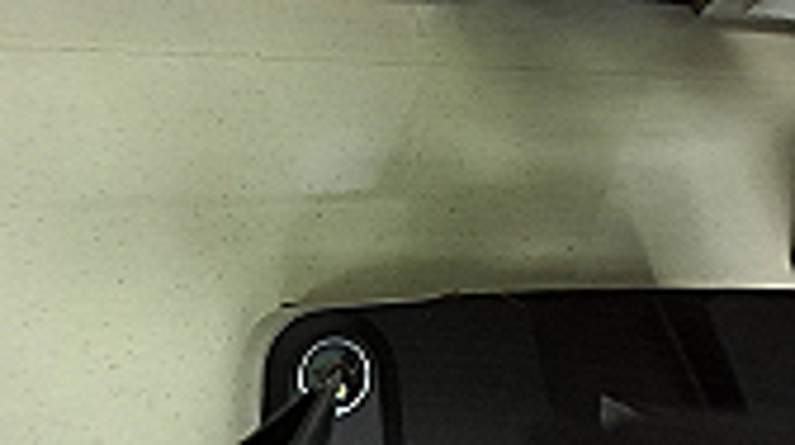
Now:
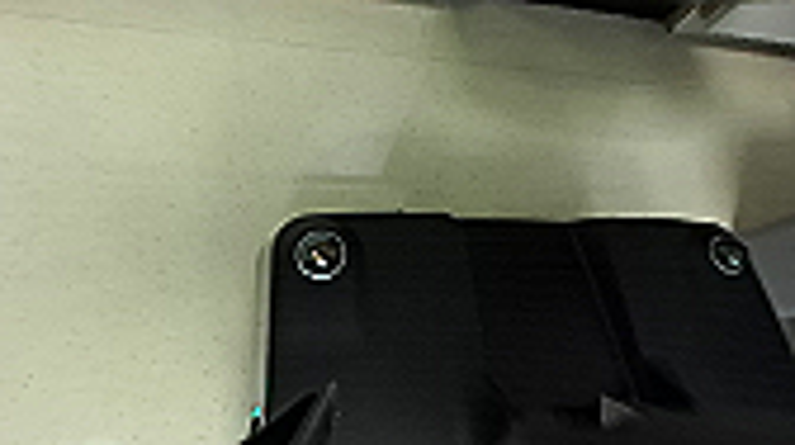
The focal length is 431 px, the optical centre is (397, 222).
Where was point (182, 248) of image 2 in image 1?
[141, 328]
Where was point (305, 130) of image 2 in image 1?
[288, 162]
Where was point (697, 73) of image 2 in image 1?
[733, 61]
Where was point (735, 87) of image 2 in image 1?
[775, 75]
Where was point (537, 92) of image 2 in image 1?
[558, 96]
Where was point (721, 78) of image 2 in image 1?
[761, 66]
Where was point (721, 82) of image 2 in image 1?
[759, 71]
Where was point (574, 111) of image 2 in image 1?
[602, 116]
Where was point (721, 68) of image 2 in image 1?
[760, 54]
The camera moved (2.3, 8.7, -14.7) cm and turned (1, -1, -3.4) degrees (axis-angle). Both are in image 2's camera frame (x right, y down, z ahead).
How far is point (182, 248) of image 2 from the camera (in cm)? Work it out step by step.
Match in image 1: (141, 328)
Lens distortion: small
Without the rotation = (141, 328) rotated by (-1, 1, 3.4) degrees = (144, 320)
Parallax in y = 320 - 248 = 72 px
Pixels from centre = 320 - 222 = 98 px
Depth = (focal length × move down - pixels from centre × move ahead) / parallax = (431 × 8.7 - 98 × (-14.7)) / 72 = (3749.7 - (-1440.6)) / 72 = 5190.3 / 72 = 72.1 cm
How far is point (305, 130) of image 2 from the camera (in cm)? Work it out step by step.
Match in image 1: (288, 162)
Lens distortion: small
Without the rotation = (288, 162) rotated by (-1, 1, 3.4) degrees = (300, 164)
Parallax in y = 164 - 130 = 34 px
Pixels from centre = 164 - 222 = -58 px
Depth = (focal length × move down - pixels from centre × move ahead) / parallax = (431 × 8.7 - (-58) × (-14.7)) / 34 = (3749.7 - 852.6) / 34 = 2897.1 / 34 = 85.2 cm
